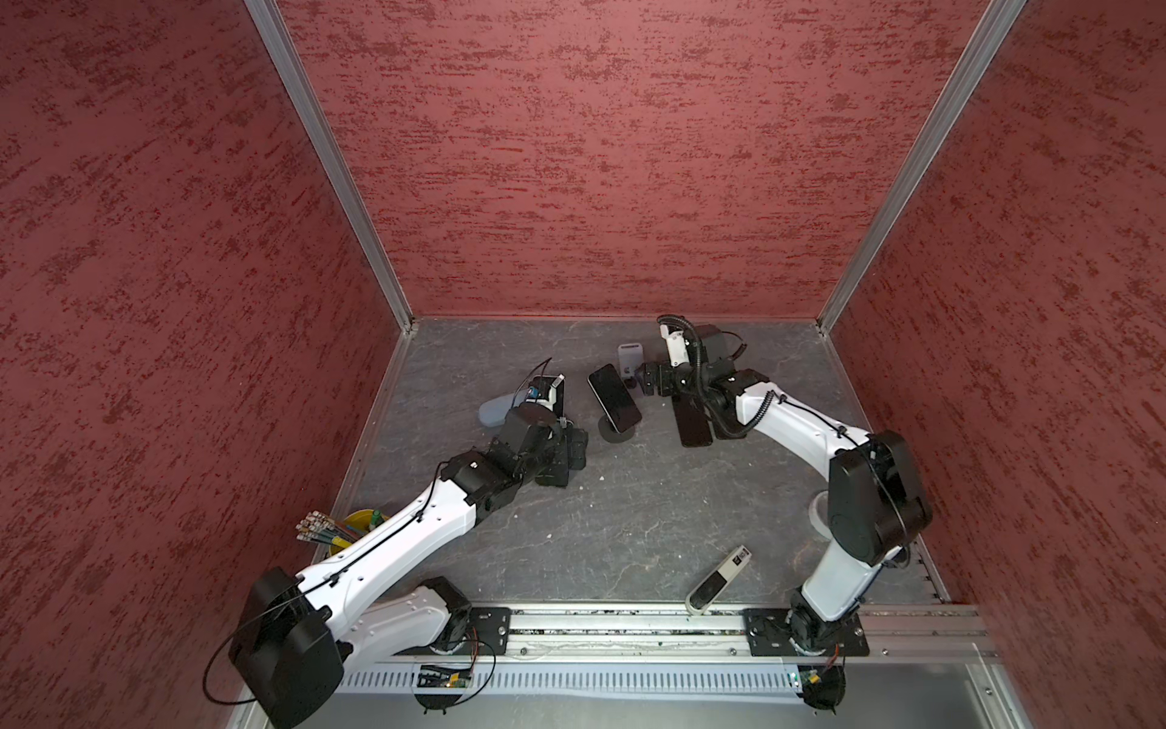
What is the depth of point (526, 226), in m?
1.029
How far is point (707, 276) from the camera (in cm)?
114.1
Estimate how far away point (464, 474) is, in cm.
56.0
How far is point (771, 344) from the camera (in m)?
1.190
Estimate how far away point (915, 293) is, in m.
0.935
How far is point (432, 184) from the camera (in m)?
0.958
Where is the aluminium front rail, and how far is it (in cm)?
(428, 634), 61.3 cm
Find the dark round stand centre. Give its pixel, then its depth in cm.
(609, 432), 97.1 cm
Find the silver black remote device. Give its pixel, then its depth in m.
(701, 601), 0.741 m
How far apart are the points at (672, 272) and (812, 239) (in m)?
0.339
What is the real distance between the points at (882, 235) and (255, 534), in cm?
139.0
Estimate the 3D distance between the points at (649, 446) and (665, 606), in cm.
32.0
